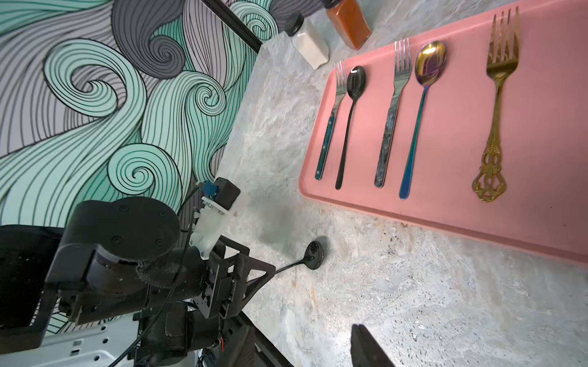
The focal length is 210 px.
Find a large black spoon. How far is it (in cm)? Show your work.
Position in the image: (356, 79)
Opposite edges: (338, 189), (359, 65)
Apparent size = √((359 - 338)² + (189 - 65)²) = 126 px
Real size ≈ 19.1 cm
Depth = focal length · real size / apparent size = 210 · 19.1 / 126 = 31.8 cm
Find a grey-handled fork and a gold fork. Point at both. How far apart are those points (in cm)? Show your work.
Grey-handled fork: at (403, 68), depth ≈ 29.6 cm
Gold fork: at (488, 185), depth ≈ 21.0 cm
Gap in the image plane ≈ 16.2 cm
Depth gap = 29.6 - 21.0 = 8.6 cm
Straight-line distance = √(gap in the image plane² + depth gap²) = √(16.2² + 8.6²) = 18.3 cm
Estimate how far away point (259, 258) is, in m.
0.41
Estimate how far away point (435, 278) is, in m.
0.23
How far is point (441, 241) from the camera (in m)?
0.23
